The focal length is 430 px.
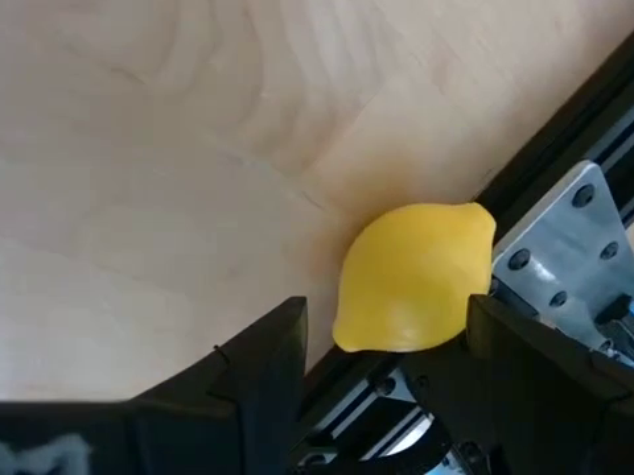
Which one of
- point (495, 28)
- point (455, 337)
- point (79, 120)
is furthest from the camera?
point (455, 337)

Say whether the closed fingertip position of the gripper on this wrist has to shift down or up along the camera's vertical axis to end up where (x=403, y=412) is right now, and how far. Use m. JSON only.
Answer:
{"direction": "down", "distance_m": 0.064}

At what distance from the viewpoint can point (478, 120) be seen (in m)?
0.14

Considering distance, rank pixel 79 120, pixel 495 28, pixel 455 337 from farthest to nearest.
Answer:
pixel 455 337 > pixel 495 28 > pixel 79 120

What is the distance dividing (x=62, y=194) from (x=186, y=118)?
0.03 metres

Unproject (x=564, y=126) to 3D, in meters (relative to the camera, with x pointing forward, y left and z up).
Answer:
(0.145, -0.088, 0.039)

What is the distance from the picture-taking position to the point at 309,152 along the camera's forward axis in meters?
0.12

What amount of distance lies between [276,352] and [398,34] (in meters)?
0.09

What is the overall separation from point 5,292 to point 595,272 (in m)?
0.21

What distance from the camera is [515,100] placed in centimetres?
14.1

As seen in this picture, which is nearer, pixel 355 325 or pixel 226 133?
pixel 226 133

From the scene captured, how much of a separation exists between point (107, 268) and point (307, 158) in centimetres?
6.1

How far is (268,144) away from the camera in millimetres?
115

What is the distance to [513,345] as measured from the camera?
0.259 feet

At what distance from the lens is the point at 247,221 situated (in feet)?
0.41

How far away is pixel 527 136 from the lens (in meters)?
0.15

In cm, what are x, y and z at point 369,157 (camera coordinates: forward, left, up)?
(13.1, -1.6, 2.4)

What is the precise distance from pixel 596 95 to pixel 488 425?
11.9 cm

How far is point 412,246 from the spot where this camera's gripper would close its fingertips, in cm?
2.6

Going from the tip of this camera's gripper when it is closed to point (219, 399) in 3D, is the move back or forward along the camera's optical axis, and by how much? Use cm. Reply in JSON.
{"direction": "back", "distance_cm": 4.9}

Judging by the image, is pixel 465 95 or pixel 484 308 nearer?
pixel 484 308

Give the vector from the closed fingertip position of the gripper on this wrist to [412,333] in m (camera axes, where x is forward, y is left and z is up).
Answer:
(0.021, -0.011, -0.010)

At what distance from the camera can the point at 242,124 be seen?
0.11 metres

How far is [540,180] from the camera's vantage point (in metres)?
0.14

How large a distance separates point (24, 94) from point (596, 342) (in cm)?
28.2

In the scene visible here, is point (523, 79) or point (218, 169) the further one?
point (523, 79)

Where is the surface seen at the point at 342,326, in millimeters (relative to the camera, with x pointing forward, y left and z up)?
(140, -9, -29)
